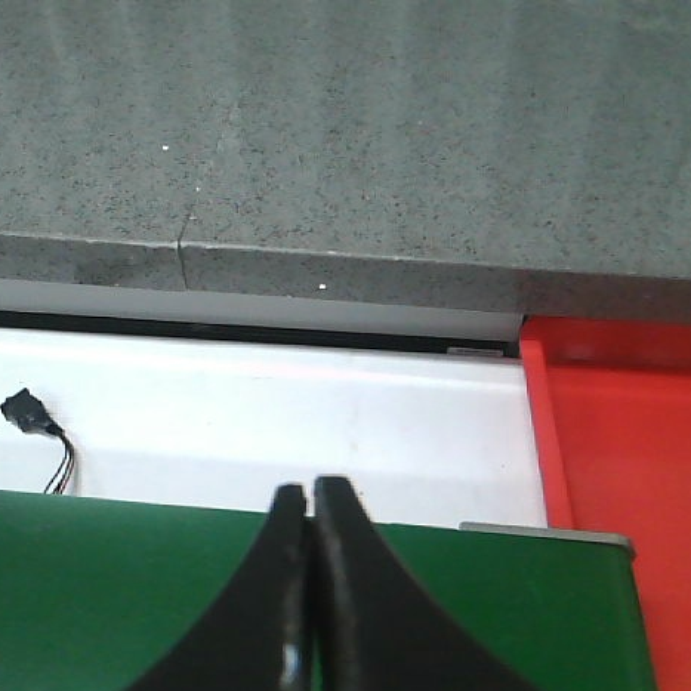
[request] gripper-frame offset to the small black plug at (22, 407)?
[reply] Left by 18.5 cm, down by 13.6 cm and forward by 33.0 cm.
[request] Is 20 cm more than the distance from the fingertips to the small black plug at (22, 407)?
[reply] No.
